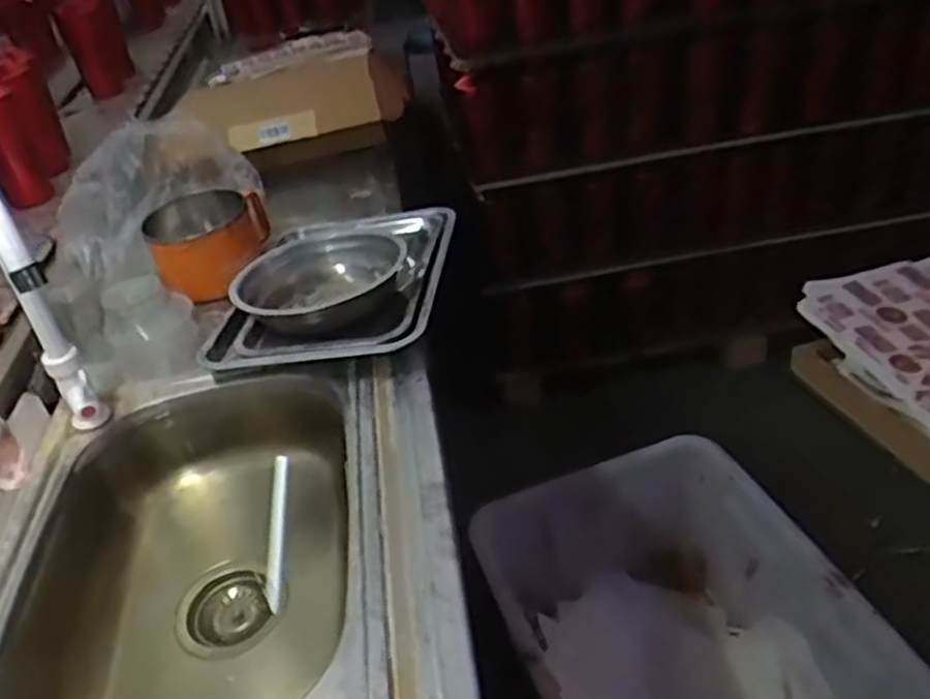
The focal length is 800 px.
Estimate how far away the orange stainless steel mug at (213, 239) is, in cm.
103.5
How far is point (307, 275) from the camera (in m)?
0.902
